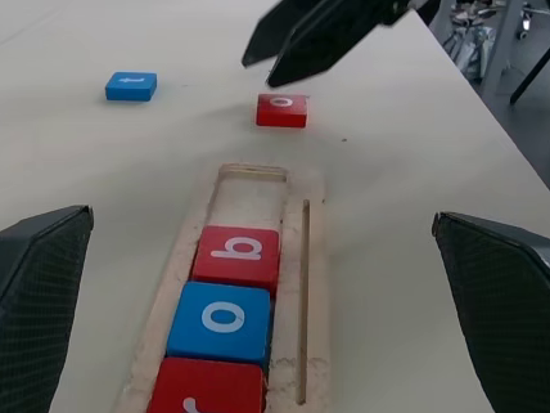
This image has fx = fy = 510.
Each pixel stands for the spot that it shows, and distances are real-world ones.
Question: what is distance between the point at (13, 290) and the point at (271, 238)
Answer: 135 mm.

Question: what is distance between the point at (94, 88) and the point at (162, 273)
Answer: 209 mm.

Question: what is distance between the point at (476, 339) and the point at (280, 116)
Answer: 212 mm.

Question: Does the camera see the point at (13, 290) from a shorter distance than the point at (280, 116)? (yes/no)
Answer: Yes.

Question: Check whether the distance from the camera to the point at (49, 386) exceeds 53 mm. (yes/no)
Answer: Yes.

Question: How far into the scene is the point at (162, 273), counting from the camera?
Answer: 189 mm.

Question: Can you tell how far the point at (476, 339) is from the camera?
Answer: 92 mm.

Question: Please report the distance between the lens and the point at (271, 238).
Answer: 194 mm.

